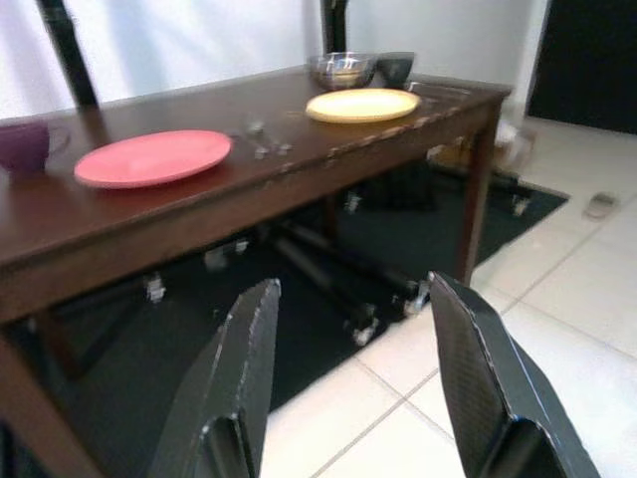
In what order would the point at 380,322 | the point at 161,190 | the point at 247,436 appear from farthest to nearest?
the point at 380,322, the point at 161,190, the point at 247,436

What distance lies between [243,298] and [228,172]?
437mm

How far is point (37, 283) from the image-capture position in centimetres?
38.9

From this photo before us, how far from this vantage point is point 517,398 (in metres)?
0.07

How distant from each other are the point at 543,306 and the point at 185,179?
1.04m

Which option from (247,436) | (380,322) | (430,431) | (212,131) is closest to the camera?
(247,436)

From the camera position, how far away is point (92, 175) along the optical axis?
50.2 cm

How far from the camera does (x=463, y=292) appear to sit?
94mm

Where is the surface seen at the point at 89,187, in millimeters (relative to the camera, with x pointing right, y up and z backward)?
(-288, 62, -497)

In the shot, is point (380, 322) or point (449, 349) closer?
point (449, 349)

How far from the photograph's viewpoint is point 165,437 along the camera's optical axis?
2.59 inches

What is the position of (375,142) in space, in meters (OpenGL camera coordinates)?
(0.082, 0.143, -0.610)

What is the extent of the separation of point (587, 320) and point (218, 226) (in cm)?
103.4

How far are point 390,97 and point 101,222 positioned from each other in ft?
1.83

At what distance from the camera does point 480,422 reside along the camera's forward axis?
0.07 metres

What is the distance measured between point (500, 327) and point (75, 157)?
675 millimetres

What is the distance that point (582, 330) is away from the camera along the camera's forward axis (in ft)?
3.39

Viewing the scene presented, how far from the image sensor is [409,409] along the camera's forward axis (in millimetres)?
875

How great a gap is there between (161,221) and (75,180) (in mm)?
174

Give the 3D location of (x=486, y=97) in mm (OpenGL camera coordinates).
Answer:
(318, 271, -774)

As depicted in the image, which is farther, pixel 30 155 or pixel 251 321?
pixel 30 155

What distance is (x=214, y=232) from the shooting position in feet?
1.62
